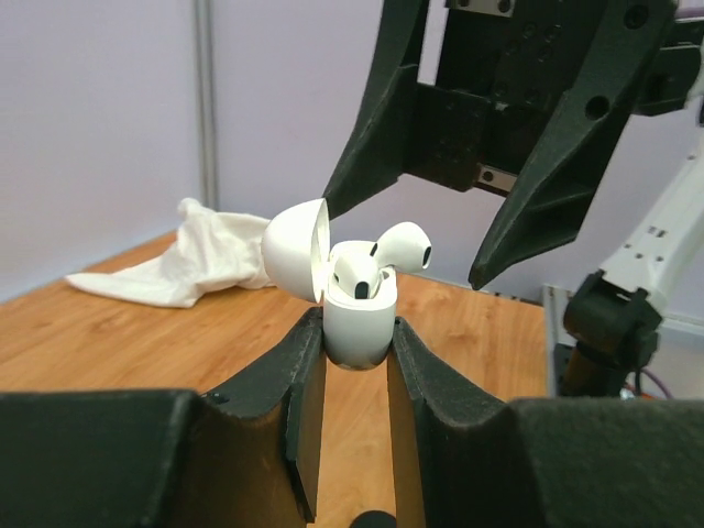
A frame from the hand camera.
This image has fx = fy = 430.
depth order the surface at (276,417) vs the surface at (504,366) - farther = surface at (504,366)
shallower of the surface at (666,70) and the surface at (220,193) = surface at (666,70)
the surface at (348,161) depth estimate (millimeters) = 192
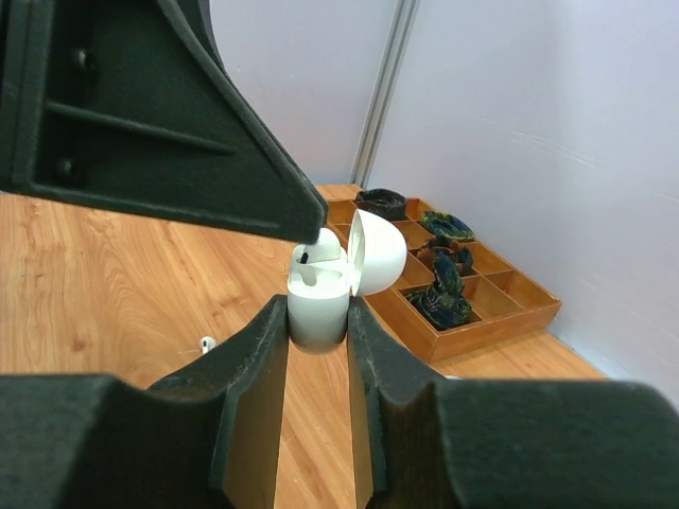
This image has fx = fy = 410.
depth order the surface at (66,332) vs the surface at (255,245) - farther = surface at (255,245)
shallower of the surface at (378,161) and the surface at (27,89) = surface at (27,89)
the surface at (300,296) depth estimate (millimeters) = 126
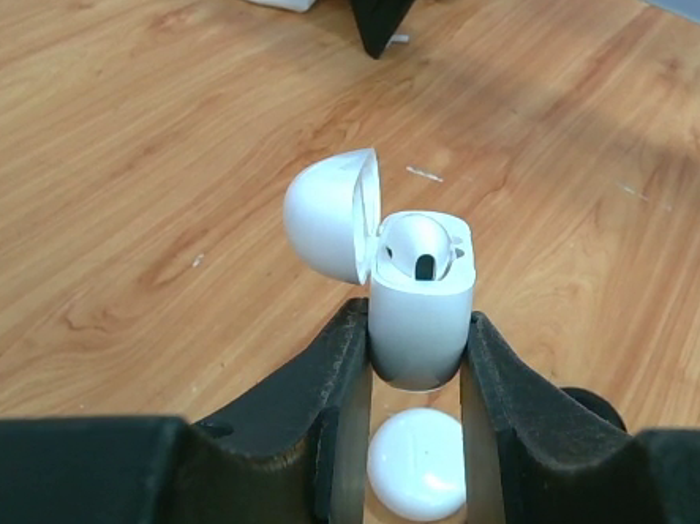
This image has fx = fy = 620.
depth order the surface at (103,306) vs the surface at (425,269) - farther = surface at (103,306)
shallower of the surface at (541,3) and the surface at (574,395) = surface at (574,395)
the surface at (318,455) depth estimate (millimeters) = 73
